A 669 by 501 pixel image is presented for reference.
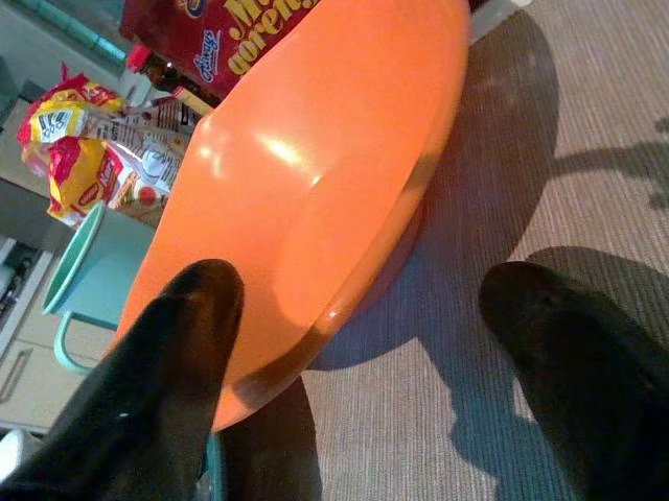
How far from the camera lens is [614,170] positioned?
0.106 m

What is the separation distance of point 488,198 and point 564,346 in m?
0.067

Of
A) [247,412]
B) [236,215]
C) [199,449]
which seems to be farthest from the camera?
[236,215]

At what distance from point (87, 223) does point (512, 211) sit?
0.266 m

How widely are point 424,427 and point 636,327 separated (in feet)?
0.202

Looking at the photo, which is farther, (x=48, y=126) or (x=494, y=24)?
(x=48, y=126)

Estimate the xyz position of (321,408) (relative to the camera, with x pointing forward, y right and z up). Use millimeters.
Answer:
(144, -3, -55)

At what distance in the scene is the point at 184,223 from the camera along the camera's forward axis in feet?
0.724

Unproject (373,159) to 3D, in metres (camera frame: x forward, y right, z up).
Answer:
(0.184, 0.018, 0.038)

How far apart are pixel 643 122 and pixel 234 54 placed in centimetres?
18.3

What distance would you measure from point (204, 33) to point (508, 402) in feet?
0.685

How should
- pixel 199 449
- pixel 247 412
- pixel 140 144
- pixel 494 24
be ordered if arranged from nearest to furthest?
pixel 199 449, pixel 247 412, pixel 494 24, pixel 140 144

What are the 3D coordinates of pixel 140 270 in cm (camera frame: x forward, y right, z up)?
(21.0, -9.4, -1.2)

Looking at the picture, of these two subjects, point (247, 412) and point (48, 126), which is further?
point (48, 126)

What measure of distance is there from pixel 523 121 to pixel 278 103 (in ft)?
0.396

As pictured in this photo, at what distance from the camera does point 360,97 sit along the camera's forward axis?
0.185 meters

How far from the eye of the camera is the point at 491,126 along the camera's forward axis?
0.471 ft

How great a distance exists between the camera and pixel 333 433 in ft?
0.444

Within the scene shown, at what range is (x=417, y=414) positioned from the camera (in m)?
0.115

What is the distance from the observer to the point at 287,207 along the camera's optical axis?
217mm

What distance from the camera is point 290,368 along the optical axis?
93 mm

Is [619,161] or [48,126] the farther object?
[48,126]

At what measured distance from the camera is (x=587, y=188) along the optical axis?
0.357 ft
